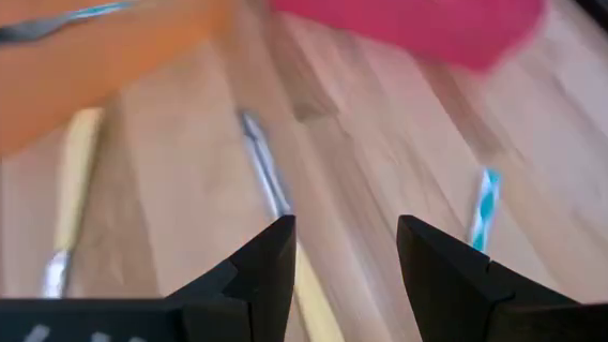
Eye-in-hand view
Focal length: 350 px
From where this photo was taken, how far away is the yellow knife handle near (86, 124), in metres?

0.260 metres

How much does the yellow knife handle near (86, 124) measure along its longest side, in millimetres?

108 millimetres

